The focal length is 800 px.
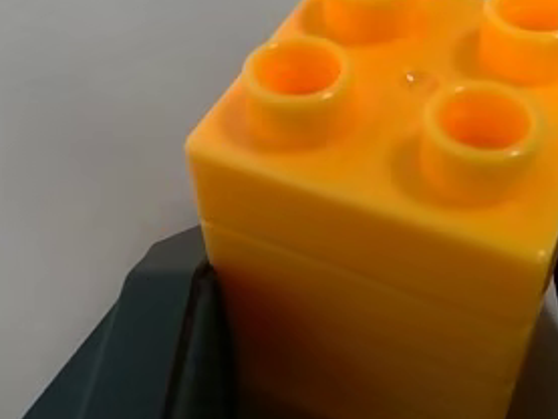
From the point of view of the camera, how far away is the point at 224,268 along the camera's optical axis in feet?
0.270

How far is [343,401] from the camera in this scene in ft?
0.292

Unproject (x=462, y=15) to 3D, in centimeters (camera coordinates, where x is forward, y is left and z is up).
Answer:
(8.7, -2.0, 2.2)

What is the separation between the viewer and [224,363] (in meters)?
0.086

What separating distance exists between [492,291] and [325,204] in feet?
0.053

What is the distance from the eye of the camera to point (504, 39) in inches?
3.05

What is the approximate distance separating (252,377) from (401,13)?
0.045m

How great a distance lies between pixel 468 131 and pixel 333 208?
15 millimetres

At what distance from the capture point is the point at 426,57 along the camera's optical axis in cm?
8.3

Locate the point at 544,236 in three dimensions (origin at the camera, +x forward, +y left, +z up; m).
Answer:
(0.065, -0.022, -0.002)

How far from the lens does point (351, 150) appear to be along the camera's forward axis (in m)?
0.073

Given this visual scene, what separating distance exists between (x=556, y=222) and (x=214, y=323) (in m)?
0.035

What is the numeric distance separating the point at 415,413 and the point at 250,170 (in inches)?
1.32

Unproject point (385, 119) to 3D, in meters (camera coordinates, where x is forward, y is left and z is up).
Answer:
(0.076, -0.010, 0.009)

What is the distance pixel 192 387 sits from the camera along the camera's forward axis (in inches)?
2.70

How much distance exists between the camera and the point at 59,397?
0.068 m

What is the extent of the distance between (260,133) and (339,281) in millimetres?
16

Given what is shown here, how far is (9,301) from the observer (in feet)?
0.344
